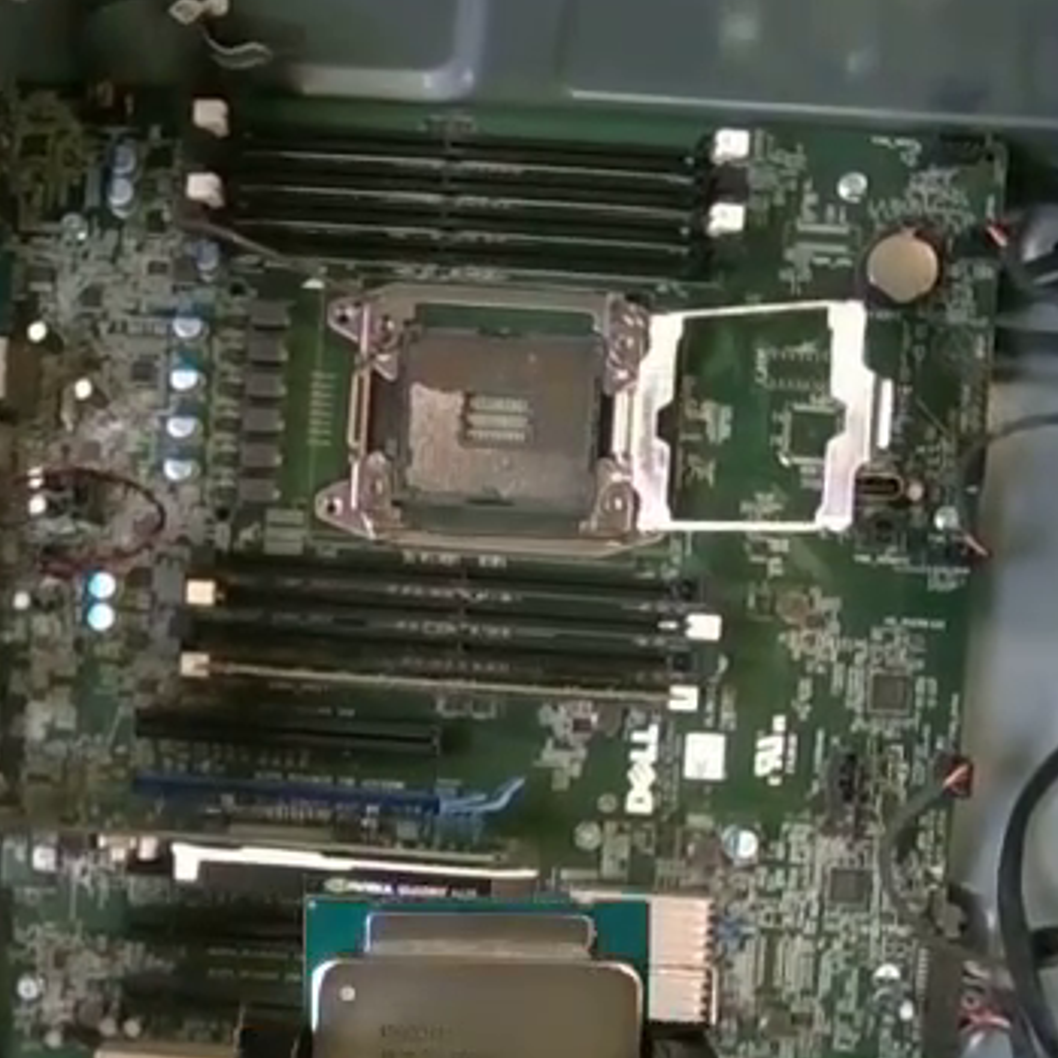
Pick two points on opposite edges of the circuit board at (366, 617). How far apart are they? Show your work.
Physical span ≈ 28.8 cm
Endpoints: (2, 616), (969, 620)
Apparent span = √((969 - 2)² + (620 - 616)²) = 967 px
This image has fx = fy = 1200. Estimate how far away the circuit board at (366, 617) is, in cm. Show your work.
Distance = focal length · physical span / apparent span = 1200 · 28.8 / 967 = 35.7 cm
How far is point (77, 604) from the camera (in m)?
0.36
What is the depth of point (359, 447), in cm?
35.2
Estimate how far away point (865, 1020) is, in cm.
35.9
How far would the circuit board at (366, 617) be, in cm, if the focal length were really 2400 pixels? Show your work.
Distance = focal length · physical span / apparent span = 2400 · 28.8 / 967 = 71.5 cm
